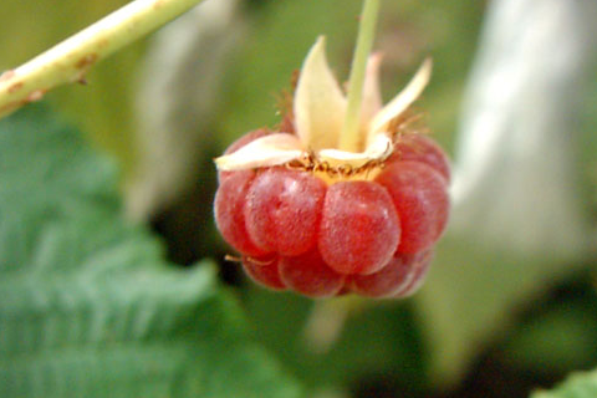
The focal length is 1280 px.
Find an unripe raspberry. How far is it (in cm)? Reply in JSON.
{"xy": [336, 192], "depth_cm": 7.4}
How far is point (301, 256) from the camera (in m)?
0.08
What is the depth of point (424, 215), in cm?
7.6
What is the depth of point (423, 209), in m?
0.08
